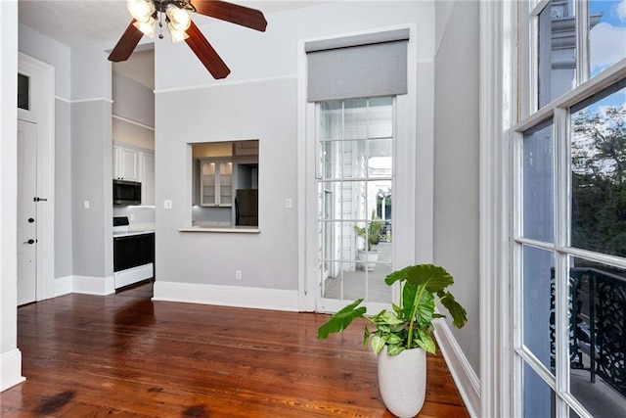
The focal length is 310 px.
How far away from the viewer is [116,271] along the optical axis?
13.9 ft

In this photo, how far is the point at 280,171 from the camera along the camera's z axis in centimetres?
340

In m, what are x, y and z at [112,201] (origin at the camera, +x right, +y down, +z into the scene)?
(-2.81, -0.11, 4.29)

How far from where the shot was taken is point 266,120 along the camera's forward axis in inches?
135

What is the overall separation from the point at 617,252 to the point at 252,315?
3016 millimetres

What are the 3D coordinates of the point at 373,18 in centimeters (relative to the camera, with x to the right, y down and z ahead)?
(62, -196, 314)

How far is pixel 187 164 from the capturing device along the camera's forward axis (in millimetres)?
3738

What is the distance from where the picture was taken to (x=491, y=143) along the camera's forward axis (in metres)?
1.43

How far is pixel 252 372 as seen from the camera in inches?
83.1

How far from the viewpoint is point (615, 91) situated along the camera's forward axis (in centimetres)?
77

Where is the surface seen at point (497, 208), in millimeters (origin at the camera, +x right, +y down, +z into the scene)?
(827, -4, 1372)

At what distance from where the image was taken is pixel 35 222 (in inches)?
147

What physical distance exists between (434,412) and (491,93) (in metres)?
1.70

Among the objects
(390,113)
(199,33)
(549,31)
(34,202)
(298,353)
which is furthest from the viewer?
(34,202)

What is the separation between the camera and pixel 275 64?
3402 mm

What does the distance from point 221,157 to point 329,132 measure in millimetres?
3455

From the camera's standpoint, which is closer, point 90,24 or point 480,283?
point 480,283

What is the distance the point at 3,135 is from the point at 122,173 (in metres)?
2.96

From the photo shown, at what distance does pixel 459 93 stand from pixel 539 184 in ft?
3.84

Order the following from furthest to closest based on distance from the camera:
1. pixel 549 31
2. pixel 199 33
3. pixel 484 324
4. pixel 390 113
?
pixel 390 113 → pixel 199 33 → pixel 484 324 → pixel 549 31

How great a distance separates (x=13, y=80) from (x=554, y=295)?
3158 mm

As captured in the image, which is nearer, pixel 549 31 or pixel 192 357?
pixel 549 31

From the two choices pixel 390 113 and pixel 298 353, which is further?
pixel 390 113
